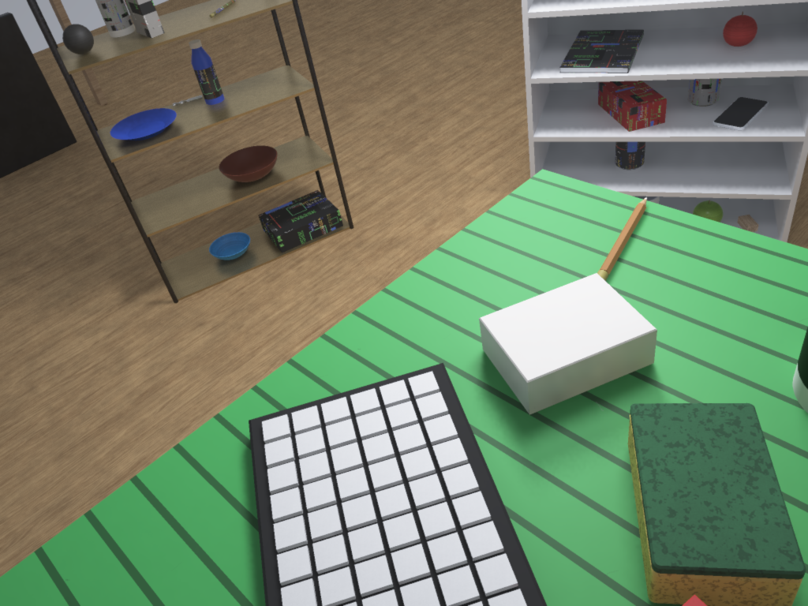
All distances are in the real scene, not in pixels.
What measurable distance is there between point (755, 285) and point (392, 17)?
3458 mm

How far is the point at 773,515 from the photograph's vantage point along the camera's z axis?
31.5 centimetres

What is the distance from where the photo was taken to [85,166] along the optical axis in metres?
2.805

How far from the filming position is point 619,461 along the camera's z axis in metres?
0.389

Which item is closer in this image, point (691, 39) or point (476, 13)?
point (691, 39)

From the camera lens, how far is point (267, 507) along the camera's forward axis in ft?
1.268

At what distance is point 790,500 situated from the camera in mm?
355

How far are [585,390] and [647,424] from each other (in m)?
0.068

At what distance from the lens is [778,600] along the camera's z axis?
31.0 cm

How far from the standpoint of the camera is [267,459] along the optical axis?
1.341 ft

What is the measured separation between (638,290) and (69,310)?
193.0cm

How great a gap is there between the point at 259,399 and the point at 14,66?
9.365ft

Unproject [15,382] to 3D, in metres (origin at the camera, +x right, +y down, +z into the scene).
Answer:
(-1.023, 0.209, 1.831)

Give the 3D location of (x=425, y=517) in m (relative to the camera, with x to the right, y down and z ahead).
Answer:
(0.011, 0.112, 0.362)

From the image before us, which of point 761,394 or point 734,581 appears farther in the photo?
point 761,394

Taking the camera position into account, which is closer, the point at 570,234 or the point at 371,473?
the point at 371,473

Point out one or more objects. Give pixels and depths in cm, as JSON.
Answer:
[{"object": "box", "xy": [566, 342], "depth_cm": 42.4}]

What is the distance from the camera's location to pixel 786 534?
30.7 centimetres
